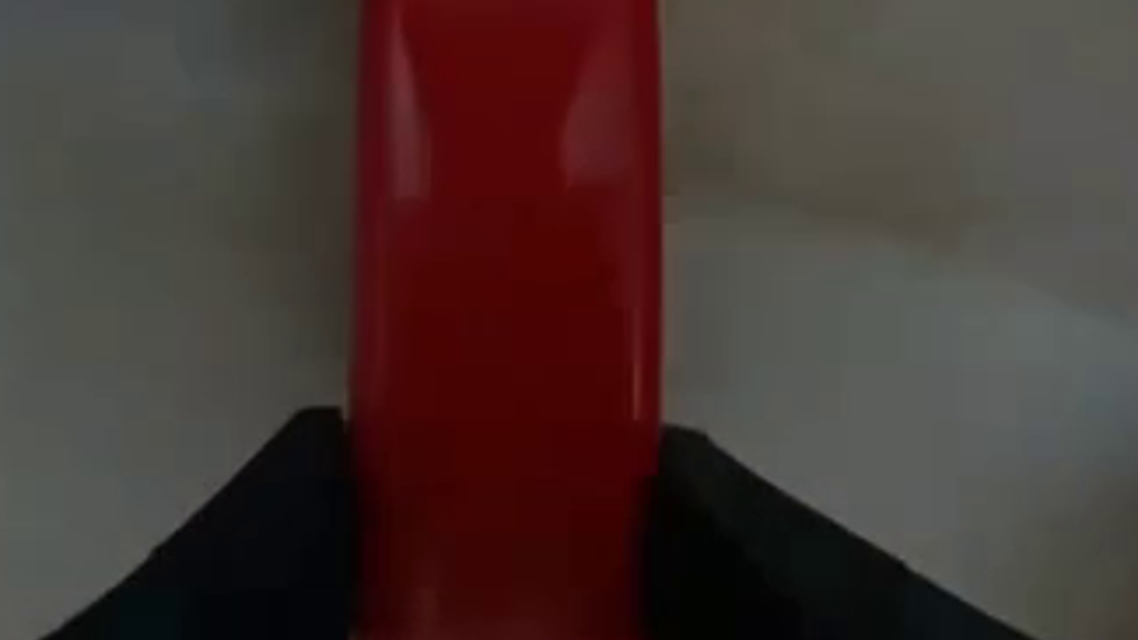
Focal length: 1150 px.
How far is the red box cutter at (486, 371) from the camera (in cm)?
9.2
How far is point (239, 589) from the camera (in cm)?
7.0
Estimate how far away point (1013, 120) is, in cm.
11.6
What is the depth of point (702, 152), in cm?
11.8
